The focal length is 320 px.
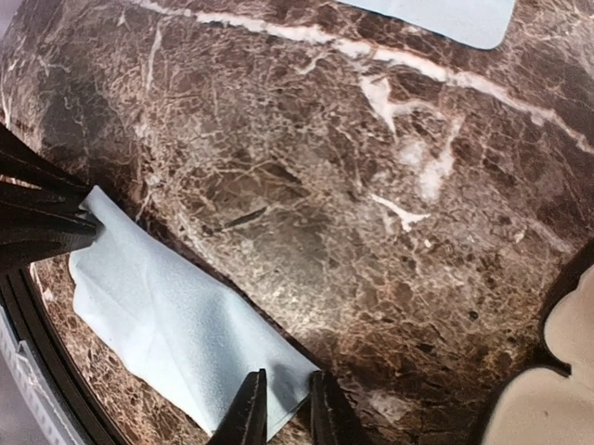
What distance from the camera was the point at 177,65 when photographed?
120 mm

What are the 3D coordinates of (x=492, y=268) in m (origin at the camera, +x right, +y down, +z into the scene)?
(0.059, 0.013, 0.078)

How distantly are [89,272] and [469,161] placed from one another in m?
0.166

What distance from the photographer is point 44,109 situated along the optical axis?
0.550 ft

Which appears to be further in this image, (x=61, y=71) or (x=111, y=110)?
(x=61, y=71)

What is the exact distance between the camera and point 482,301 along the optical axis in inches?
3.10

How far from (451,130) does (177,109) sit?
102 millimetres

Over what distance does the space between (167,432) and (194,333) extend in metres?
0.069

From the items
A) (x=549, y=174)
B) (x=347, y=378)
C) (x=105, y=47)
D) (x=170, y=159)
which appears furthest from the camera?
(x=105, y=47)

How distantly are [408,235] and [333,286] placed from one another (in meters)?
0.027

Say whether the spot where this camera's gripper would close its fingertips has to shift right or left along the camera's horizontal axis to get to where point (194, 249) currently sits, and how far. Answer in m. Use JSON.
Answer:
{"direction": "left", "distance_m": 0.035}

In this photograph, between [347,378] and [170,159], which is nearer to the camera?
[347,378]

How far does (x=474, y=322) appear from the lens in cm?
7.9

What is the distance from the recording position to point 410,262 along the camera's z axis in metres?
0.087

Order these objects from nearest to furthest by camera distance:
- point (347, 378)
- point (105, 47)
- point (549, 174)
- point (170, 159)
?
point (549, 174) → point (347, 378) → point (170, 159) → point (105, 47)

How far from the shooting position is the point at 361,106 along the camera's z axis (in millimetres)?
93

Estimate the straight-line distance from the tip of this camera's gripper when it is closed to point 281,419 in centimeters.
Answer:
1.7

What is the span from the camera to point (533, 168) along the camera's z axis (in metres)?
0.073

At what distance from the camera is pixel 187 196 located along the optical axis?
0.116m

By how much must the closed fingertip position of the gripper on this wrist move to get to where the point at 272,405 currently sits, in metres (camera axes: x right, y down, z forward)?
(-0.004, -0.006, -0.022)

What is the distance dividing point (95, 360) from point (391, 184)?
168 millimetres

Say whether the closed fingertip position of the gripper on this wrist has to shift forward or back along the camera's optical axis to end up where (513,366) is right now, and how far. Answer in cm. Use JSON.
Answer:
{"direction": "back", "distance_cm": 2.0}

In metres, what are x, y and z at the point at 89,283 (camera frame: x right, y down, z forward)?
(-0.099, 0.030, 0.136)

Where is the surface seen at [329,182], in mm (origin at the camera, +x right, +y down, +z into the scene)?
(13, -13, 96)

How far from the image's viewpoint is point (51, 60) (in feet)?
0.559

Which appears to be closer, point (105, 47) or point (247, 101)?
point (247, 101)

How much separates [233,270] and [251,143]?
4.4 centimetres
